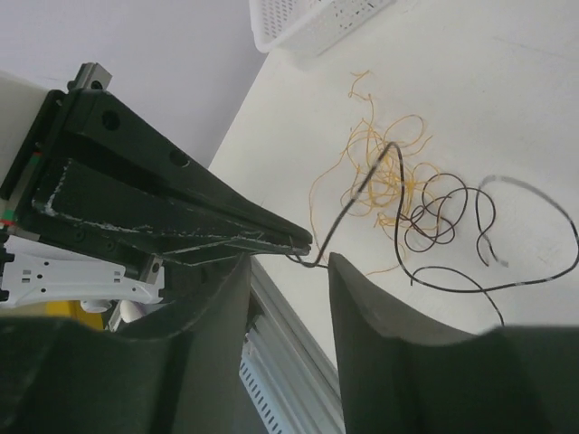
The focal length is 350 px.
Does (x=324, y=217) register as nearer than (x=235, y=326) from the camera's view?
No

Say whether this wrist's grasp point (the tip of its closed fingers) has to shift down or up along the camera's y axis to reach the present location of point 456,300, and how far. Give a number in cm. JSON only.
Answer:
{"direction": "down", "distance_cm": 8.0}

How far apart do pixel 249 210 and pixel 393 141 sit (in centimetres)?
36.3

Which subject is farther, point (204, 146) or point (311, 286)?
point (204, 146)

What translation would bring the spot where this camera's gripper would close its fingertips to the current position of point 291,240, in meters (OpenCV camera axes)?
(0.002, -0.004, 0.032)

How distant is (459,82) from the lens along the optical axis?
0.436 m

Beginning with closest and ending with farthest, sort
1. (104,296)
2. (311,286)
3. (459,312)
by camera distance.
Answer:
(459,312), (104,296), (311,286)

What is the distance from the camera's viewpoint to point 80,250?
6.01 inches

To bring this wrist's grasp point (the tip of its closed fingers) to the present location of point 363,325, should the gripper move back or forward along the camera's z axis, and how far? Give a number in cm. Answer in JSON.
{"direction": "back", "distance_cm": 7.5}

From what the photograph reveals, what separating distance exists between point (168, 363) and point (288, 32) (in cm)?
54.4

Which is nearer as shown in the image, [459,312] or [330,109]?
[459,312]

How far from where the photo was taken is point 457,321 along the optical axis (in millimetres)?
387

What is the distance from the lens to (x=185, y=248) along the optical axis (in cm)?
18.1

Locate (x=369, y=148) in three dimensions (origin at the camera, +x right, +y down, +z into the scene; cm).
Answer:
(11.3, -9.4, 50.5)

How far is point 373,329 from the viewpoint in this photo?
6.9 centimetres

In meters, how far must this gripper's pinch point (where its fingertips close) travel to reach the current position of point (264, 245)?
0.032

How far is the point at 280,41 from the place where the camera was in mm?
525

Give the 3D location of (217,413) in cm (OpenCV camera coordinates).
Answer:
(-1.7, 4.7, 8.1)

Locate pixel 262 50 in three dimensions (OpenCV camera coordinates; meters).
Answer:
(-0.044, -0.257, 0.552)

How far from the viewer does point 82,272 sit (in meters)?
0.455

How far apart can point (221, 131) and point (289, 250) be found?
706 mm

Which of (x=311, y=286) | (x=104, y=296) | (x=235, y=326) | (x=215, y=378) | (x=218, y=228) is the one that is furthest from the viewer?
(x=311, y=286)

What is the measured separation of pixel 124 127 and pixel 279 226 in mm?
82

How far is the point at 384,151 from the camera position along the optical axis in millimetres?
487

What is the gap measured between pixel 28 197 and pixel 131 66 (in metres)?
0.612

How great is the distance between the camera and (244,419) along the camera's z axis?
1.911ft

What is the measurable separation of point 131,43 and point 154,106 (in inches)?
4.75
